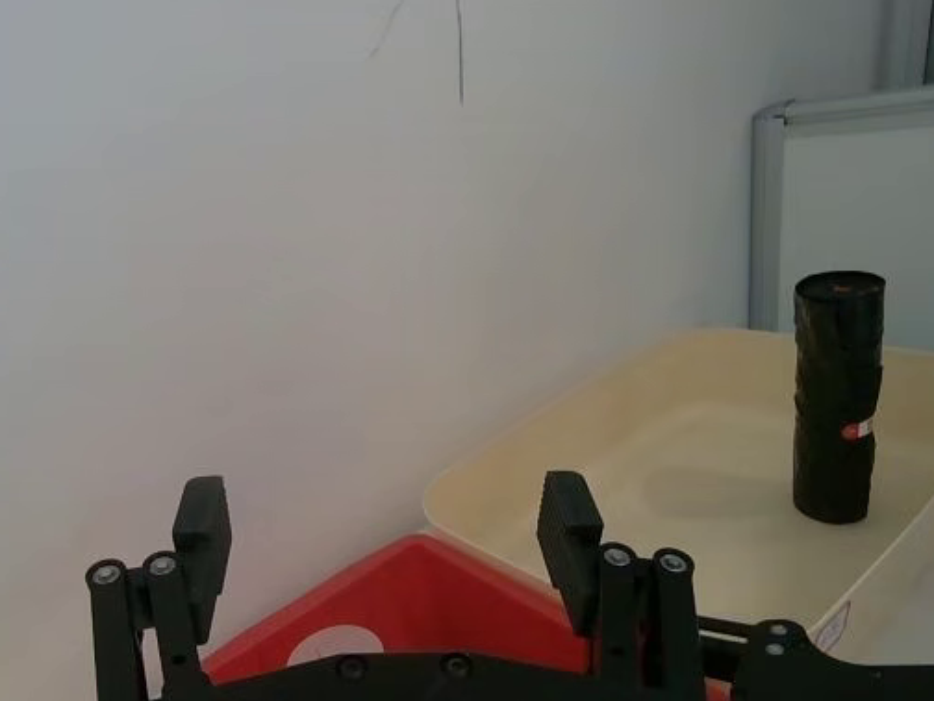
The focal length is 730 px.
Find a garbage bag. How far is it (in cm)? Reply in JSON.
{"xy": [840, 399], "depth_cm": 42.9}
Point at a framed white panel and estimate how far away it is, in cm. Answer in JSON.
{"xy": [866, 193], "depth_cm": 68.9}
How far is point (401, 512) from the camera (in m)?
0.561
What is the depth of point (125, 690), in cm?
13.0
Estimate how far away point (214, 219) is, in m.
0.406
